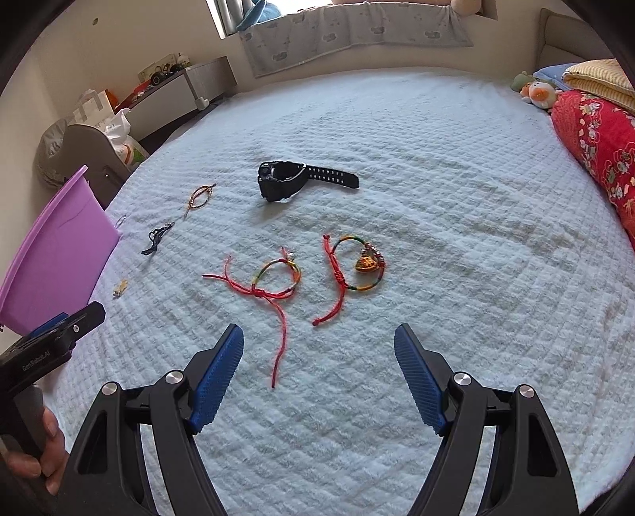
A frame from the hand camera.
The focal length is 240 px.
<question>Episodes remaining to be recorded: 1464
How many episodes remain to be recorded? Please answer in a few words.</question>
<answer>1464 episodes</answer>
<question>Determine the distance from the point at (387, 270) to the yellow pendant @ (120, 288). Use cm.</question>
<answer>About 39.0 cm.</answer>
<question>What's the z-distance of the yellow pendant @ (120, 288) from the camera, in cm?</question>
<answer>Approximately 29.5 cm.</answer>
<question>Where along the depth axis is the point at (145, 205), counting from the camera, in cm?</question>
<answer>Roughly 44.1 cm.</answer>
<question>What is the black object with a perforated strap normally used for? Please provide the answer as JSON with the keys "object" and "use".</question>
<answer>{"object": "wristwatch", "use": "telling the time"}</answer>
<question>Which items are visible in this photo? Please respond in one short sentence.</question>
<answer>A black watch, several cord bracelets, a few other small accessories, a purple container, pillows and plush toys are visible on or around a bed.</answer>
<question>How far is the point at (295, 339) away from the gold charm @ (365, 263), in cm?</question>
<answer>Close to 9.1 cm.</answer>
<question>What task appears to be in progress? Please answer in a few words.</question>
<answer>Possibly tidying up small accessories</answer>
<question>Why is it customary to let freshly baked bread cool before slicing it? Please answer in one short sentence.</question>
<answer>Cooling allows the crumb to set, so the bread slices cleanly and does not become gummy.</answer>
